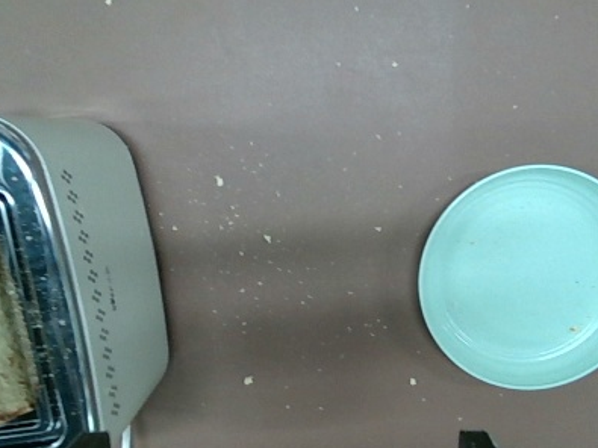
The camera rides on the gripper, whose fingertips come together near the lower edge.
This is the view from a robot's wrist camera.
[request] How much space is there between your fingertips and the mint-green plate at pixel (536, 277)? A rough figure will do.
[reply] 0.41 m
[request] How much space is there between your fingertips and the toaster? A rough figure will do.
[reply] 0.26 m
